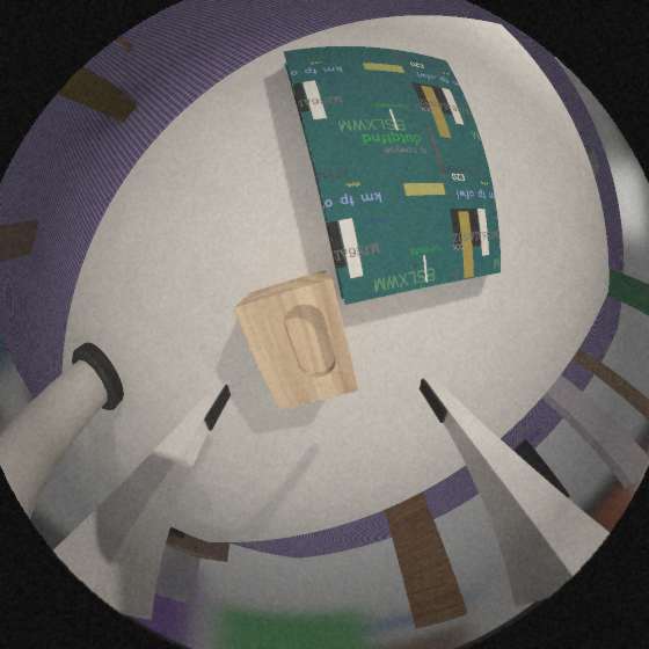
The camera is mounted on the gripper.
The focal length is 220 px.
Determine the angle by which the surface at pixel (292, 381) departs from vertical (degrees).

90 deg

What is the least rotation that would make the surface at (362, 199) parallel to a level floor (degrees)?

0 deg

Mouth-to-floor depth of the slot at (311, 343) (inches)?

0.2in

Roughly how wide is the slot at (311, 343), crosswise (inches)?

0.9in

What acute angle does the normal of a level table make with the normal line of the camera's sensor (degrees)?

22 deg

